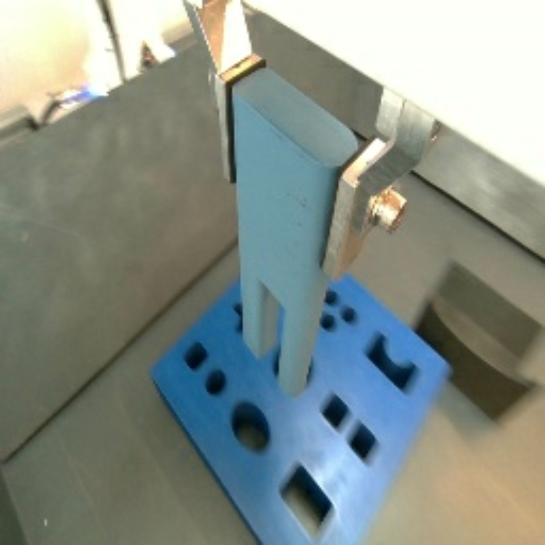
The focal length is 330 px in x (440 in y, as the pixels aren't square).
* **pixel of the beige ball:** Not in the image
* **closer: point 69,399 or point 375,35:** Point 375,35
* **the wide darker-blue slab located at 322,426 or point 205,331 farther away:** Point 205,331
